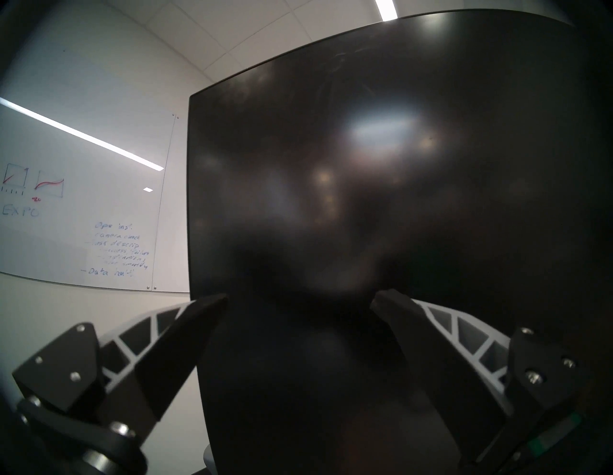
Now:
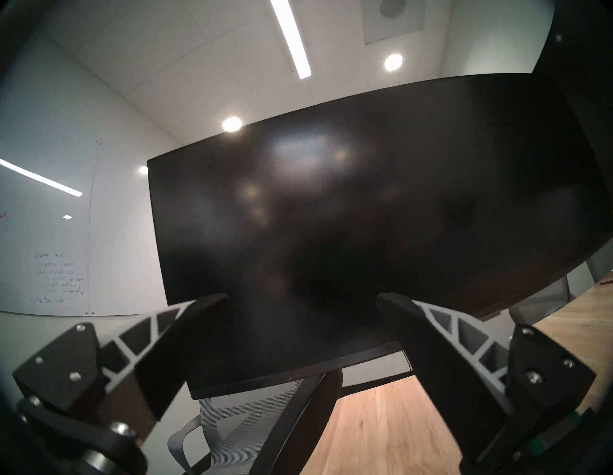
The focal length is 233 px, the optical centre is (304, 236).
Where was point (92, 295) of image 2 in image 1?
[157, 269]
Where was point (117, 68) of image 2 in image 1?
[194, 40]
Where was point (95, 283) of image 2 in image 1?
[161, 257]
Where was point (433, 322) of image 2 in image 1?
on the gripper
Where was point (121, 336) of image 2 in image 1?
on the gripper
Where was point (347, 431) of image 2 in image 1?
out of view
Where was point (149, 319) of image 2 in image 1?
on the gripper
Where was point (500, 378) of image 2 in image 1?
on the gripper
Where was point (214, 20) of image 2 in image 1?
out of view
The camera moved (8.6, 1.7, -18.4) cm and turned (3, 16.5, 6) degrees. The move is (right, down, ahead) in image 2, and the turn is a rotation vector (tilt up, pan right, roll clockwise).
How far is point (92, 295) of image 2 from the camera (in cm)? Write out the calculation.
Match in image 1: (157, 269)
Lens distortion: too large to triangulate
Depth ≈ 113.9 cm
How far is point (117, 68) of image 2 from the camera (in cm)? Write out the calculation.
Match in image 1: (194, 40)
Lens distortion: too large to triangulate
Depth ≈ 144.5 cm
